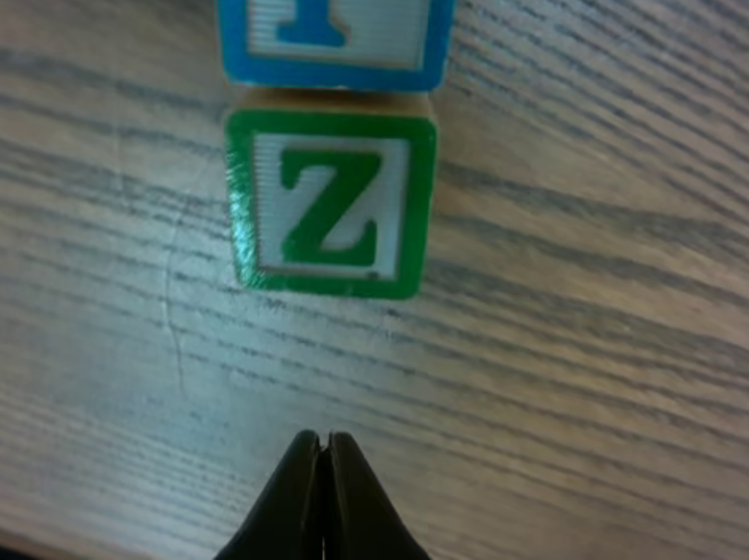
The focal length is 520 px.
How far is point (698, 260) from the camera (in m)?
0.107
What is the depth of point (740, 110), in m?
0.093
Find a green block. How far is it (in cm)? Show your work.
Pixel: (331, 153)
Endpoints: (324, 294), (333, 95)
Size in the image = √((333 - 324)² + (294 - 95)²) = 199 px
Real size ≈ 3.1 cm
Depth = focal length · real size / size in the image = 520 · 3.1 / 199 = 8.1 cm
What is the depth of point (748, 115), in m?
0.093
